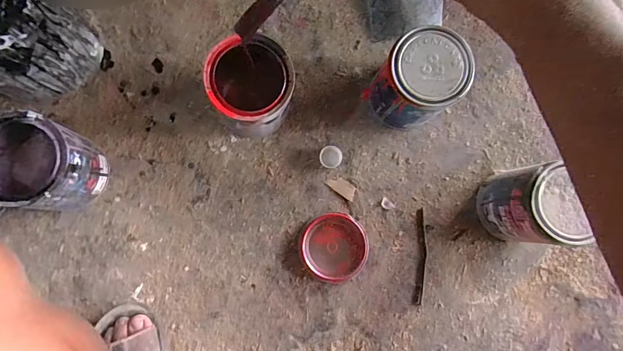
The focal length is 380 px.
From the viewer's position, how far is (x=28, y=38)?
1.396ft

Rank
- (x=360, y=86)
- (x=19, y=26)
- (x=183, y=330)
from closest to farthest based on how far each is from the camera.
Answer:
(x=19, y=26) < (x=183, y=330) < (x=360, y=86)

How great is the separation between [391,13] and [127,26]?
1.351ft

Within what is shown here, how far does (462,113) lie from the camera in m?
0.61

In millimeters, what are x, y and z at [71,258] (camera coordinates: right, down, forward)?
(-343, 119, 539)

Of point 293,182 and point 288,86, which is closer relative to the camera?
point 288,86

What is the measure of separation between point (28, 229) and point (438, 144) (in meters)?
0.62

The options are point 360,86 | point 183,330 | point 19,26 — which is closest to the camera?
point 19,26

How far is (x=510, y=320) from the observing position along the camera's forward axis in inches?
22.83

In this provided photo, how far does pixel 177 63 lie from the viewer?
584 mm

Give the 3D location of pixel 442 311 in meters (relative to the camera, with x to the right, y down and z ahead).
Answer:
(0.200, 0.207, 0.576)

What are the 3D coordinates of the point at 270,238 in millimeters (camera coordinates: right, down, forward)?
(-63, 95, 573)

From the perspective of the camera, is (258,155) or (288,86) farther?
(258,155)

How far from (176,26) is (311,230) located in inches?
15.02

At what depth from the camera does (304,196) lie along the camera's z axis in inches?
22.96

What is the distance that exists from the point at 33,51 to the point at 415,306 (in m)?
0.61

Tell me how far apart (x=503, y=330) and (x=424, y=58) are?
0.42 metres

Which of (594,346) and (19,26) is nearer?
(19,26)

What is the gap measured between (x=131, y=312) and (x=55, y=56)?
0.35 metres

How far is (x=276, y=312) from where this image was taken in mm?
559

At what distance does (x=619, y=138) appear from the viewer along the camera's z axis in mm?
193

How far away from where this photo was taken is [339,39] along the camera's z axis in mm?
609

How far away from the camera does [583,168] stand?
222mm
